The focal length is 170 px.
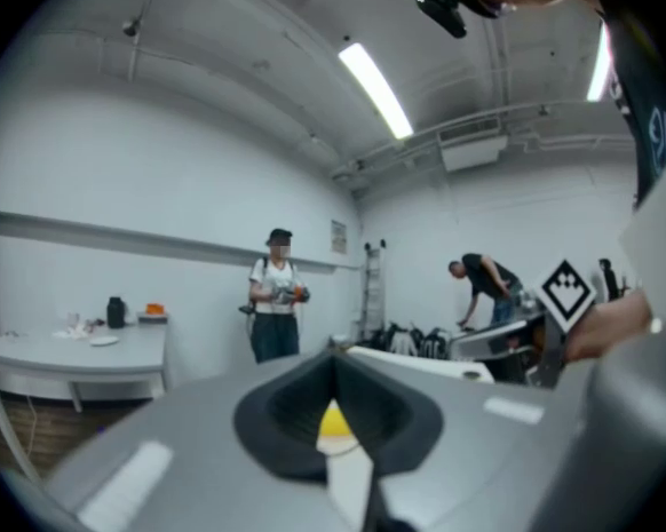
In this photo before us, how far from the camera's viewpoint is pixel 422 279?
107.64 inches

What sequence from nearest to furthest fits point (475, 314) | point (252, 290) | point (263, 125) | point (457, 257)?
point (252, 290) → point (263, 125) → point (475, 314) → point (457, 257)

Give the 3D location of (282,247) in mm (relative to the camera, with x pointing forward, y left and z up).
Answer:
(1403, 425, 153)

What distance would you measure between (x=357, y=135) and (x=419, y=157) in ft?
4.408

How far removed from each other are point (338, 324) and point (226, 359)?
1.832m

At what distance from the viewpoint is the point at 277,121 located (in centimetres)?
181.5

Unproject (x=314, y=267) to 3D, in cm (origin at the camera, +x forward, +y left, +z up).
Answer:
(258.6, 28.5, -1.7)

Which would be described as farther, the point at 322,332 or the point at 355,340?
the point at 355,340

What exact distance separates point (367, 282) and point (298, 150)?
258.3cm

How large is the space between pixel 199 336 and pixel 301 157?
109.09 inches

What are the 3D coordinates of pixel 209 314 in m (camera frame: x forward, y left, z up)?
(1.450, 1.202, -0.472)

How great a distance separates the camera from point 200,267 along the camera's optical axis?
4.685 ft

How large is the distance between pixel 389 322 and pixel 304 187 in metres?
2.721

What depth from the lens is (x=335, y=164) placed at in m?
2.768

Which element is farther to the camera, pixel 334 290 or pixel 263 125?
pixel 334 290

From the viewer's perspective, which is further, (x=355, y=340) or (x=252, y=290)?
(x=355, y=340)

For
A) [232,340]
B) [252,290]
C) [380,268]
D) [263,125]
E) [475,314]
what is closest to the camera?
[252,290]

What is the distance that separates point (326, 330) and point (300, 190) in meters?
2.198

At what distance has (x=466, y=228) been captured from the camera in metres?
2.341

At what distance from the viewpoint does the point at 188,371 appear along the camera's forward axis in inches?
46.58

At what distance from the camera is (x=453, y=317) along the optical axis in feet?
7.721

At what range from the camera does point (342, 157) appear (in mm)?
2587

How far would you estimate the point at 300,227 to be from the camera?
93.38 inches
